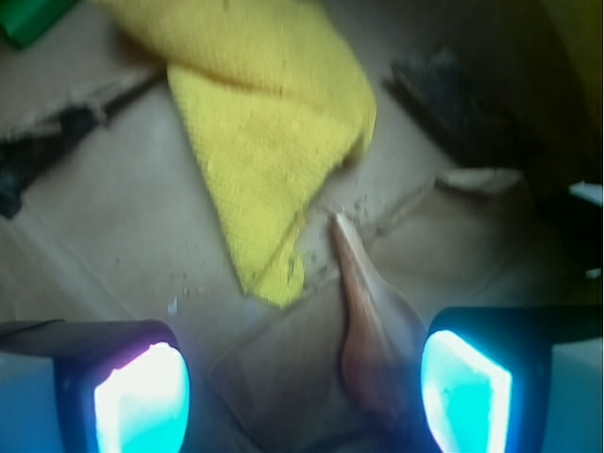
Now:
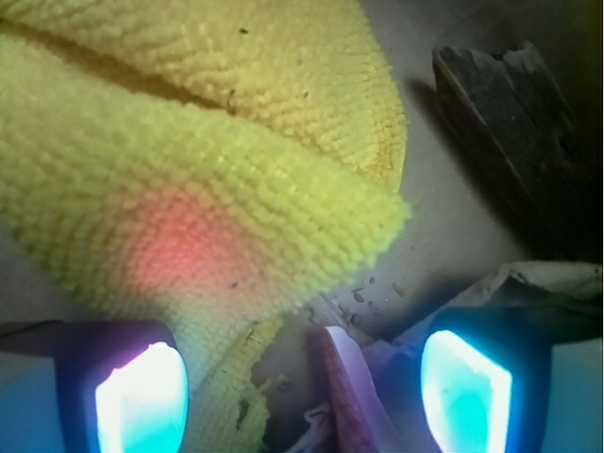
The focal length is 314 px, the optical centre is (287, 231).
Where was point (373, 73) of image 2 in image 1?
[355, 76]
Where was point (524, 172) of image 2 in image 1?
[453, 123]
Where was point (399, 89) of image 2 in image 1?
[376, 85]
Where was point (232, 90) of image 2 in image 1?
[281, 86]
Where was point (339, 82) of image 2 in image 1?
[333, 82]
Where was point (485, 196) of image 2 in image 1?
[439, 145]
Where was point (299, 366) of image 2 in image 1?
[322, 245]
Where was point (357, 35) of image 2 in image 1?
[345, 57]
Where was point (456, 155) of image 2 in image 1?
[416, 121]
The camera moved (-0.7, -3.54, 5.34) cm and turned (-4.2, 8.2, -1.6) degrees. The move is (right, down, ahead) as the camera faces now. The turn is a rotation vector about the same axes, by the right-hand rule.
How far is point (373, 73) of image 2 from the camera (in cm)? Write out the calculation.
Same point in image 1: (355, 76)
Lens distortion: small
Without the rotation = (355, 76) rotated by (4.2, -8.2, 1.6) degrees = (315, 51)
Shift in x = 315 - 373 = -58 px
Pixels from centre = 315 - 287 = 28 px
Depth = (focal length * move right - pixels from centre * move ahead) / shift = (314 * (-0.7) - 28 * 5.34) / (-58) = (-219.8 - 149.52) / (-58) = -369.32 / (-58) = 6.4 cm
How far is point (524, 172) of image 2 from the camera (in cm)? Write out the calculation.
Same point in image 1: (453, 123)
Lens distortion: too large to triangulate
Depth: about 7.0 cm
